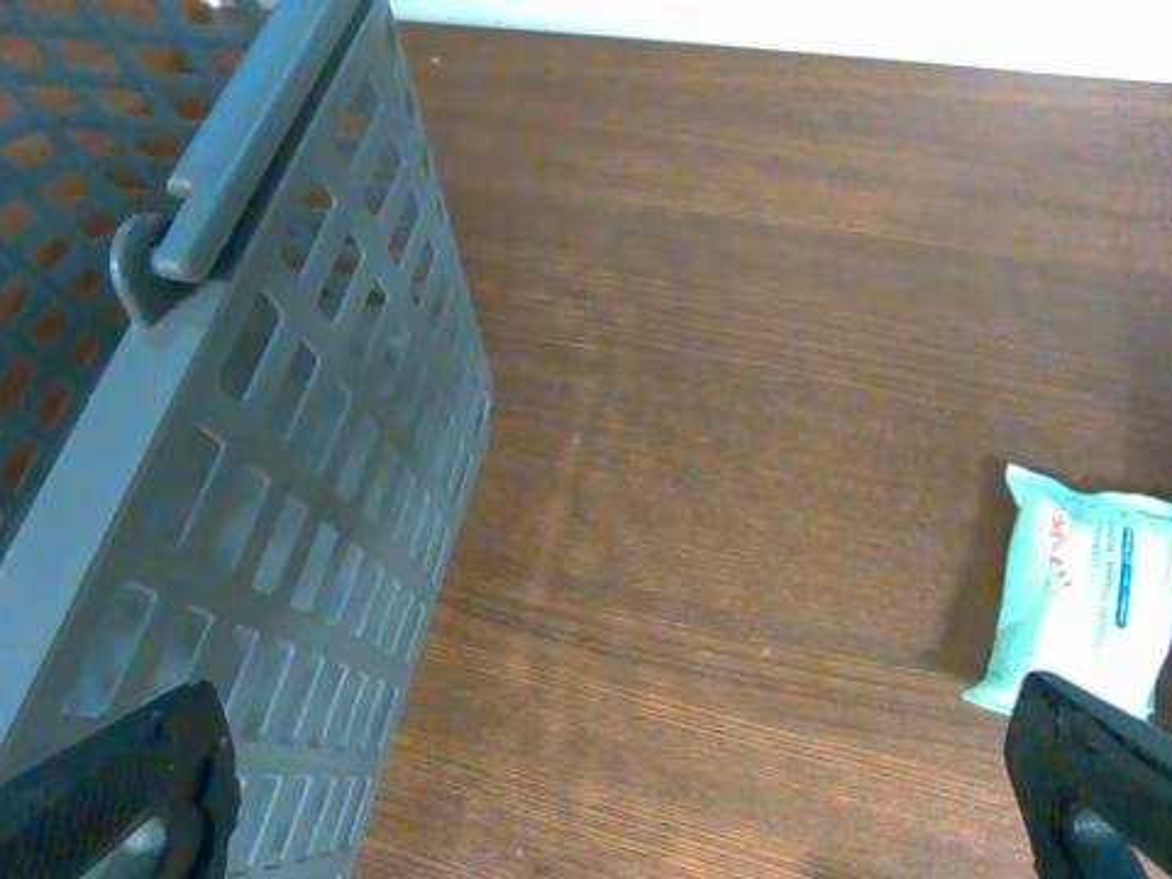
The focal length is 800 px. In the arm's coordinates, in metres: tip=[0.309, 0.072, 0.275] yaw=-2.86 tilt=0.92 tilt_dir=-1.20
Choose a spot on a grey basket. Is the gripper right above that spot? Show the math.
Grey basket: at (235, 540)
Spot straight below the gripper: (698, 803)
Gap right in the image ≈ -0.107 m
Gap up in the image ≈ 0.054 m
Image right, in the arm's axes = (cos(yaw), sin(yaw)) = (cos(-2.86), sin(-2.86)) = (-0.961, -0.278)
Image up, in the arm's axes = (-sin(yaw), cos(yaw)) = (0.278, -0.961)
Move = gap right × image right + gap up × image up = -0.107 × (-0.961, -0.278) + 0.054 × (0.278, -0.961) = (0.118, -0.022) m
Goal = tip + move = (0.309, 0.072) + (0.118, -0.022) = (0.427, 0.050) m
Length of the move = √(0.118² + (-0.022)²) = 0.120 m
Lined up (within 0.02 m)? 0.120 ≥ 0.02, so no
